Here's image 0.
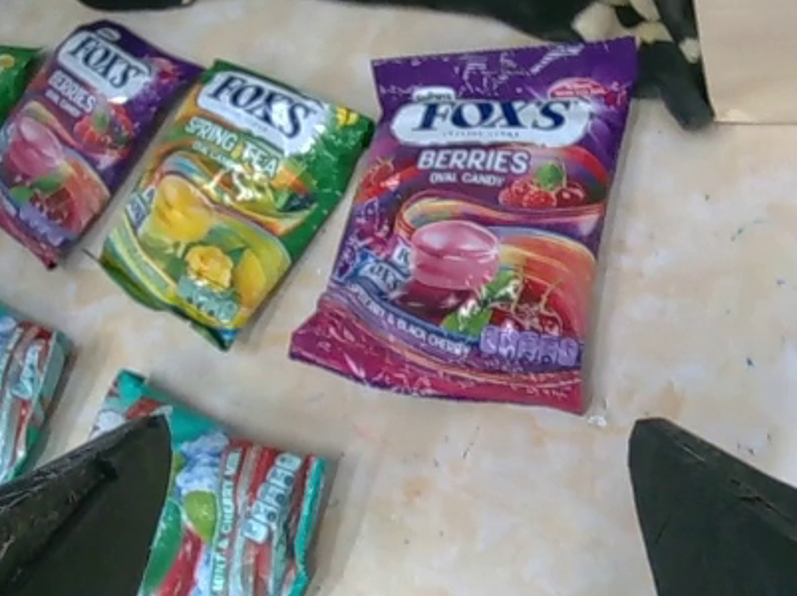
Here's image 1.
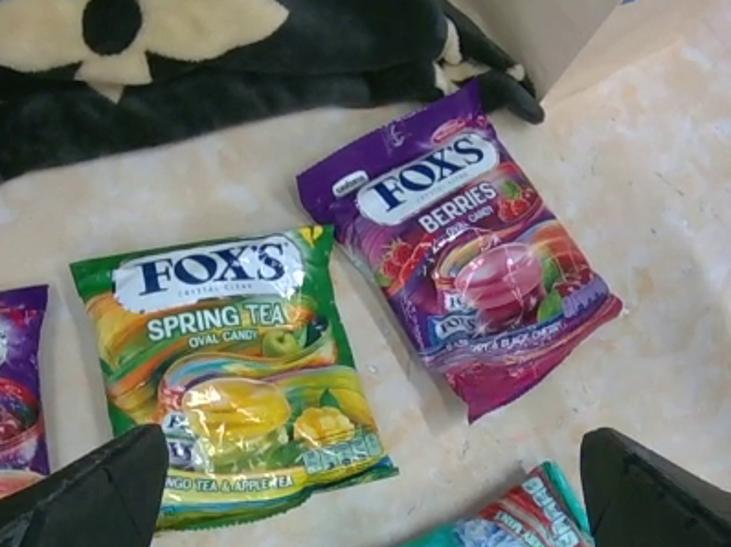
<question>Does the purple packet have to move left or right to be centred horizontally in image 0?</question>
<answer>Right</answer>
